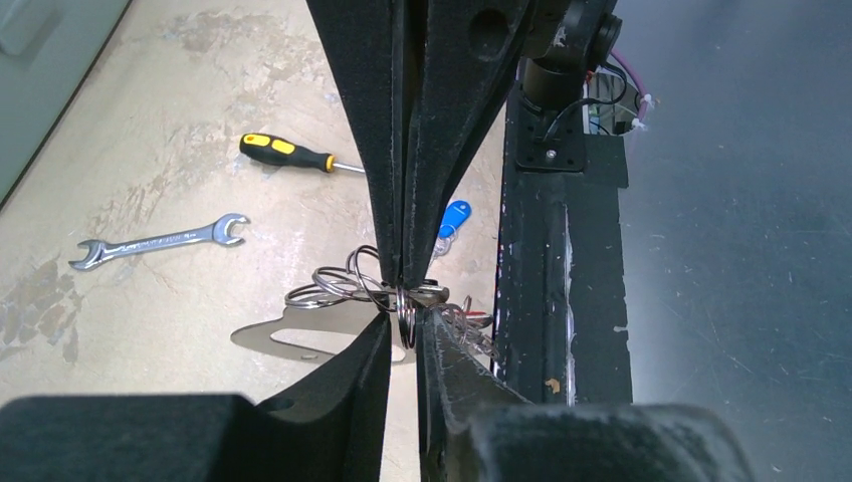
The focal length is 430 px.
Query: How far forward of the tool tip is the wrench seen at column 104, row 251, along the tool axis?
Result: Something like 19.7 cm.
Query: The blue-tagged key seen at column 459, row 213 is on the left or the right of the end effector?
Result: The answer is right.
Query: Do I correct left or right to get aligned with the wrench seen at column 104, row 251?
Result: That's left.
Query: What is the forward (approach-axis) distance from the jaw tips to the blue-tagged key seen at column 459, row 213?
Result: Roughly 22.7 cm ahead of the tips.
